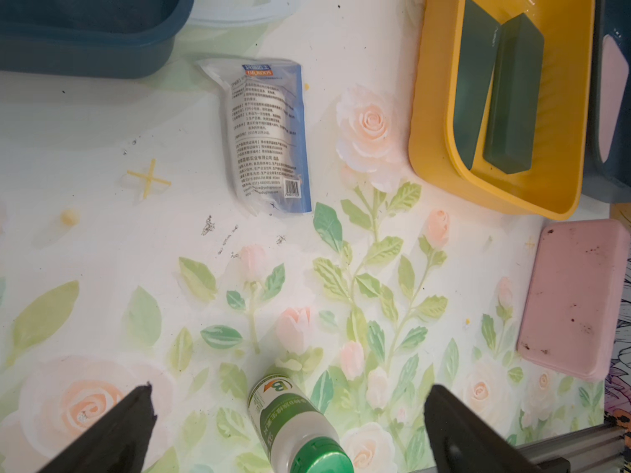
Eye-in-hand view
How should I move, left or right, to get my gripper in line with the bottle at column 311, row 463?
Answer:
right
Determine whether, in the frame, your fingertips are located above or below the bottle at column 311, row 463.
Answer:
above
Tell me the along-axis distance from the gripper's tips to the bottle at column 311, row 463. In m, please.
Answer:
0.035
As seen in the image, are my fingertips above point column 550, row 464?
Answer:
yes
